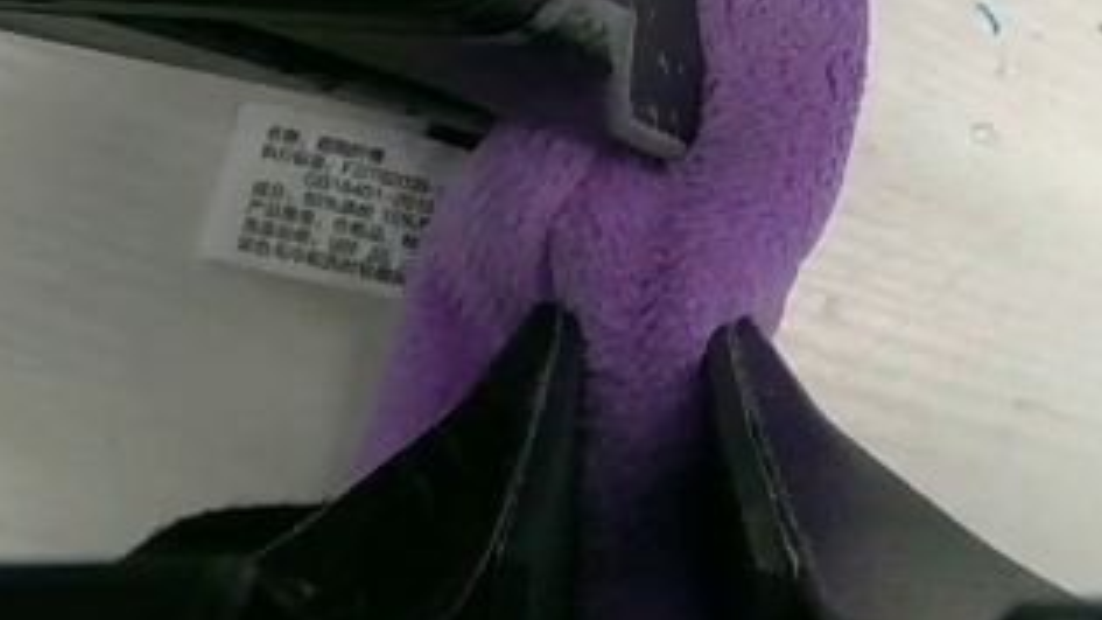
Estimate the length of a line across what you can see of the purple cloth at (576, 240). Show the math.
Real span ≈ 3.7 cm
Opposite edges: (444, 210), (788, 288)
Apparent span = √((788 − 444)² + (288 − 210)²) = 353 px
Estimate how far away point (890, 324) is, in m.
0.190
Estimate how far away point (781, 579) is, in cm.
7.7
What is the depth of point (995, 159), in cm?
20.0
